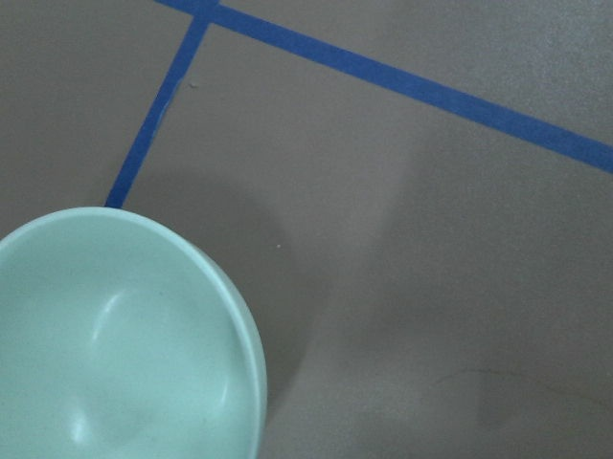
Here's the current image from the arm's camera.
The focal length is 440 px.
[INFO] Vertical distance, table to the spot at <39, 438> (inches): 1.3
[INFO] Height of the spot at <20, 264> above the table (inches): 2.0
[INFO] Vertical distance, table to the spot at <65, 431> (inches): 1.0
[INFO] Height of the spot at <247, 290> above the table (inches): 0.0
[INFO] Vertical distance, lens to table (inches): 7.7
